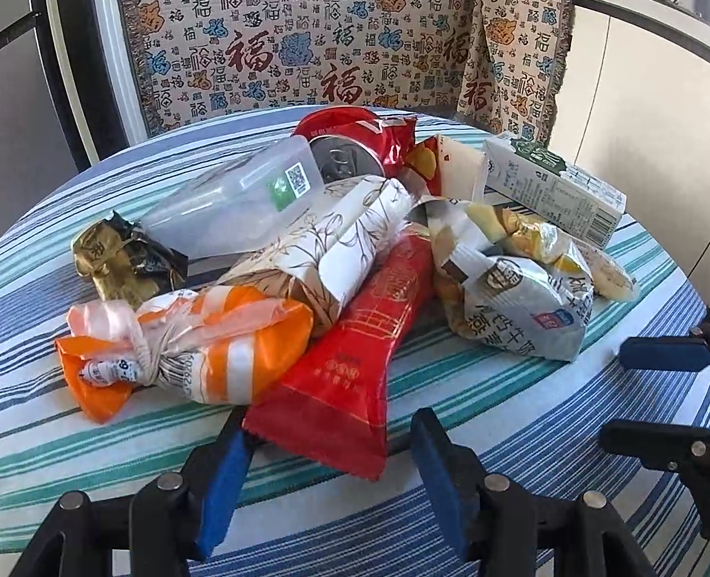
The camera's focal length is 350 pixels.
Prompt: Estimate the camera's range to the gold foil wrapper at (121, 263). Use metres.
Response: Maybe 0.16 metres.

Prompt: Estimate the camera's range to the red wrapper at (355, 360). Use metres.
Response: Maybe 0.11 metres.

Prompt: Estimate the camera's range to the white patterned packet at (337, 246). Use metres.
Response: Maybe 0.13 metres.

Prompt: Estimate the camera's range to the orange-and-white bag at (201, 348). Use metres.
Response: Maybe 0.11 metres.

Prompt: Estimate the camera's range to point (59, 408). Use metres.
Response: Maybe 0.12 metres.

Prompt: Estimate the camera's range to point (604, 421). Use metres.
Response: Maybe 0.13 metres.

